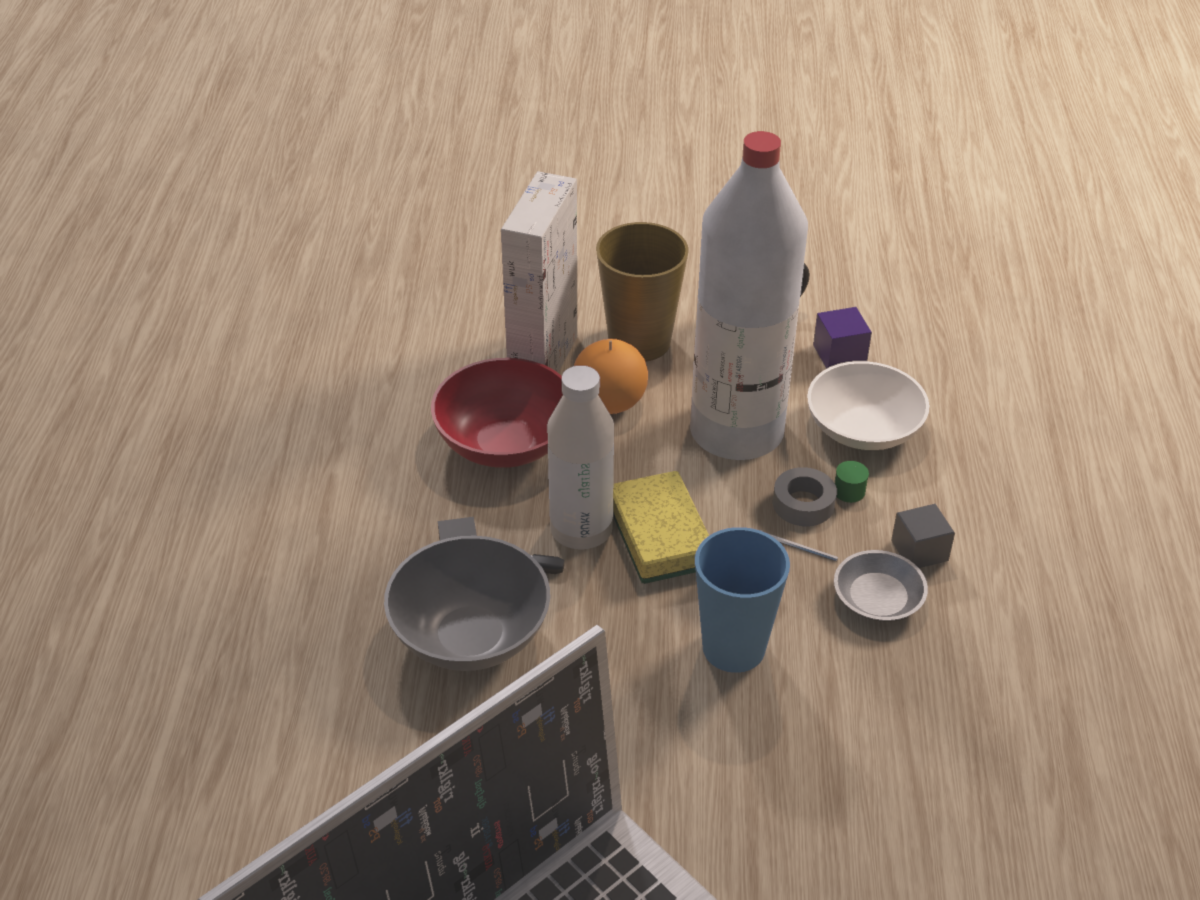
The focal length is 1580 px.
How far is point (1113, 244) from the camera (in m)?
1.685
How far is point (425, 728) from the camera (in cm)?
122.2
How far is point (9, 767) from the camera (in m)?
1.194
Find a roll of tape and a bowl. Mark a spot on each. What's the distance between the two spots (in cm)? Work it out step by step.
Roll of tape: at (801, 508), depth ≈ 137.1 cm
Bowl: at (880, 585), depth ≈ 132.6 cm
Gap across the image ≈ 8.8 cm
Depth gap = 137.1 − 132.6 = 4.5 cm
Total distance = √(gap across the image² + depth gap²) = √(8.8² + 4.5²) = 9.9 cm
